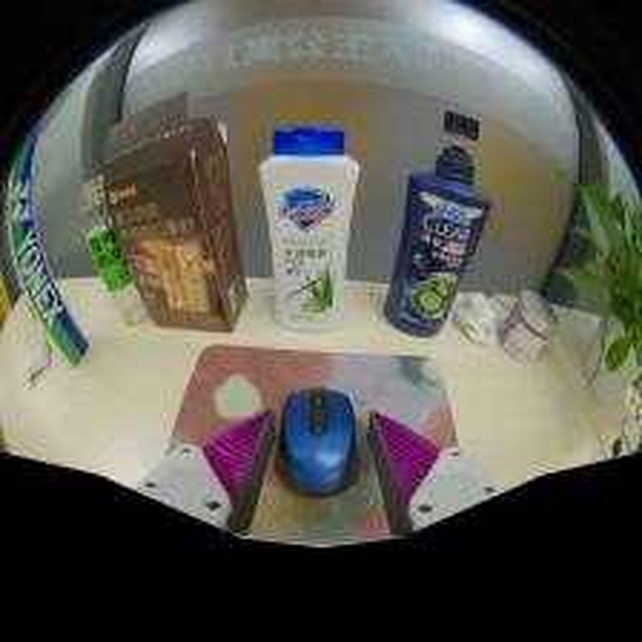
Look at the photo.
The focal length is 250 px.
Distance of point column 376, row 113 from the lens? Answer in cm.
Approximately 25.6 cm.
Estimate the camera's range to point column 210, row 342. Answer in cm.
Approximately 26.4 cm.
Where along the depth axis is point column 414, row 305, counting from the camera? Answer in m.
0.246 m from the camera.
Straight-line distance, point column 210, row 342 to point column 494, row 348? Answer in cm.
34.7 cm
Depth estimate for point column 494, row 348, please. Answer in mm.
264 mm.
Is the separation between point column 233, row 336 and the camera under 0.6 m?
Yes
